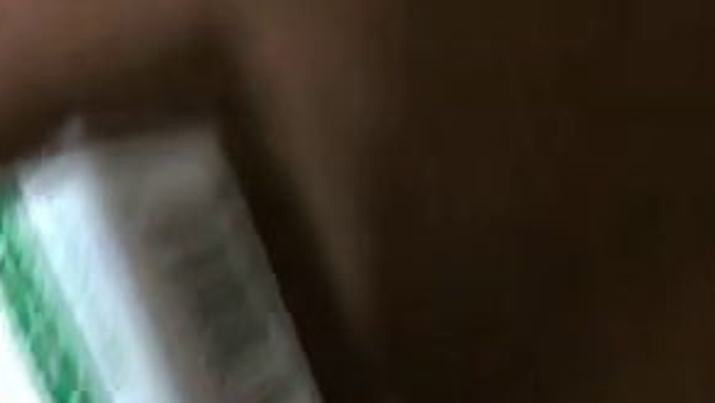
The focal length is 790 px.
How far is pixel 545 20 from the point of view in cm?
8.2

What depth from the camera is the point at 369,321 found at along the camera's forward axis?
9.4cm

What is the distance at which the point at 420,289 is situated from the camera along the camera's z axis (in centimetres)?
9.1

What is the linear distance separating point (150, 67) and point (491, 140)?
0.042 metres

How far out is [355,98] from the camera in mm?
91

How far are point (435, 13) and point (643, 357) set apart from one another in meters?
0.043

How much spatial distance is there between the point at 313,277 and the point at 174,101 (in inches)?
1.05

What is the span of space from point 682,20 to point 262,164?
0.049m

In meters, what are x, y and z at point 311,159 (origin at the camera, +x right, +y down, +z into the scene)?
(-0.005, -0.005, 0.093)

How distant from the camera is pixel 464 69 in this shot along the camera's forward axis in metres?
0.086

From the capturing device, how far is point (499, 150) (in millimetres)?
86

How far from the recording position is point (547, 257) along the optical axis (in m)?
0.085

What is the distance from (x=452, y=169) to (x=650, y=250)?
0.023m

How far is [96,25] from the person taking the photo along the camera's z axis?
3.95 inches

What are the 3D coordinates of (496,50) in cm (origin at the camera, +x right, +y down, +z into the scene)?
(1.5, -1.6, 8.4)

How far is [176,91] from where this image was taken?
0.321 ft

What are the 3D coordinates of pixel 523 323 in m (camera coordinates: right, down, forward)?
(0.019, 0.014, 0.087)
